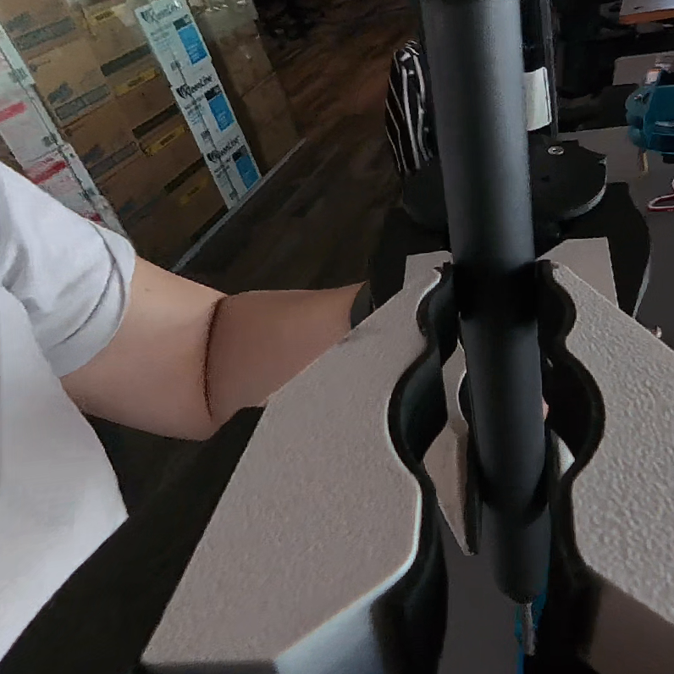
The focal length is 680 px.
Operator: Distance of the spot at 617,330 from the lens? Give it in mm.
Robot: Roughly 102 mm.
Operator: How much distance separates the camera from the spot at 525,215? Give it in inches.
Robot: Roughly 4.8 in.
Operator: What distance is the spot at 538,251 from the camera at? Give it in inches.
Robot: Roughly 8.7 in.
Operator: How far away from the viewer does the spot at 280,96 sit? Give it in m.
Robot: Roughly 4.303 m.
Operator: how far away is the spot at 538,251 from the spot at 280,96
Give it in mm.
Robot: Roughly 4336 mm.
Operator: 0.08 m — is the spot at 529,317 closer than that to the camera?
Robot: Nope.
